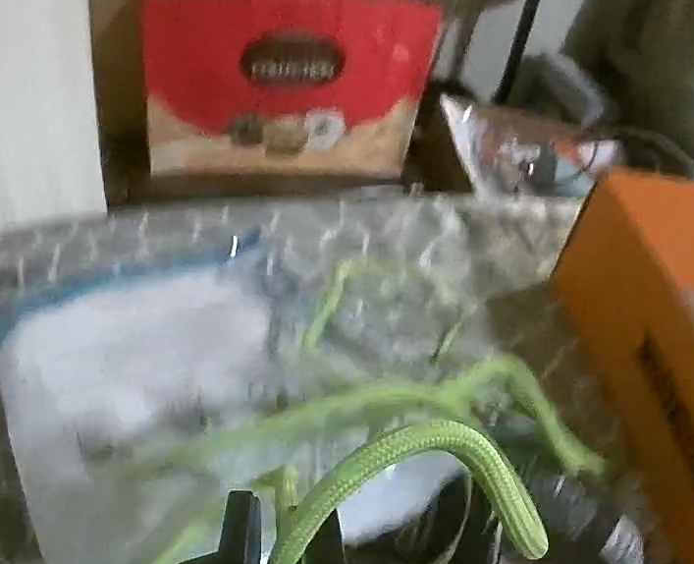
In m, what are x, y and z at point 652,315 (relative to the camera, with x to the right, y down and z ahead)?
(0.167, 0.014, 0.302)

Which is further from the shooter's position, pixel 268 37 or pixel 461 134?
pixel 461 134

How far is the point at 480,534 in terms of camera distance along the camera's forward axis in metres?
0.211

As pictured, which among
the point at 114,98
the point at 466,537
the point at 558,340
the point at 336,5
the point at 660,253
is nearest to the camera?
the point at 466,537

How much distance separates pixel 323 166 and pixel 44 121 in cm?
37.8

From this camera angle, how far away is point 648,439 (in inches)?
11.99

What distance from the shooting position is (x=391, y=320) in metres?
0.358

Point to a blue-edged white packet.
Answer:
[136, 355]

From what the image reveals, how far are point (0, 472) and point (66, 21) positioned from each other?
364 mm

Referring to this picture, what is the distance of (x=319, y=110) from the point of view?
699 millimetres

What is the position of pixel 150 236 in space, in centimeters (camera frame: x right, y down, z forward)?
(-12.4, -3.1, 37.2)

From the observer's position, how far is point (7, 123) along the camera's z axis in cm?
41.1

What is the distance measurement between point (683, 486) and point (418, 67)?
551mm

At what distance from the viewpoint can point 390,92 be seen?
0.703 m

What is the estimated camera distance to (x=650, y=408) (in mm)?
303

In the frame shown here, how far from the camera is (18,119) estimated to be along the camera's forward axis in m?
0.420

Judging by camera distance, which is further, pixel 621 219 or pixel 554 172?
pixel 554 172

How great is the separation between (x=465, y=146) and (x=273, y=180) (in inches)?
9.96

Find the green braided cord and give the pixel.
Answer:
(424,441)
